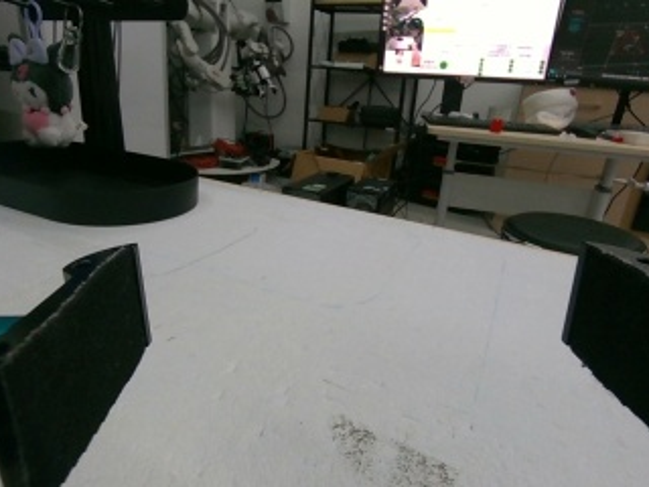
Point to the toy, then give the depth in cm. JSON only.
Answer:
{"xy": [47, 96], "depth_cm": 48.3}

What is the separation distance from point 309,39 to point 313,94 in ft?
1.422

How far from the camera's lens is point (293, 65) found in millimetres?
3251

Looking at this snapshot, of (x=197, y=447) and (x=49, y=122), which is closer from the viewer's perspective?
(x=197, y=447)

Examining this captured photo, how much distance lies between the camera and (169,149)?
280.6 centimetres

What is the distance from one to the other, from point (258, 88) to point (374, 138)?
893 millimetres

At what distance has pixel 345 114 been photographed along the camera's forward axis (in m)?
3.067

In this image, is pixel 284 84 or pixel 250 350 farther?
pixel 284 84

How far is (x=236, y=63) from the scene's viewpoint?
3048 mm

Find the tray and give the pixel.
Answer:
(69, 183)

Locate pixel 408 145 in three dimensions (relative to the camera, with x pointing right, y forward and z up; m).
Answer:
(0.533, 2.827, 0.627)

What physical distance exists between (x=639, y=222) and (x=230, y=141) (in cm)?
244.8

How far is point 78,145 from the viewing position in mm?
541

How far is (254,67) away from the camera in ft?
9.879

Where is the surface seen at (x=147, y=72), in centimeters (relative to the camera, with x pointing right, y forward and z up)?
(-102.0, 248.2, 98.5)

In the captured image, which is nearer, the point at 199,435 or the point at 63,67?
the point at 199,435

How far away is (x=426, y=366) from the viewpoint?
223 millimetres

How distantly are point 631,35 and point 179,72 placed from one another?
2468 mm

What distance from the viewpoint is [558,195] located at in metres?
1.756
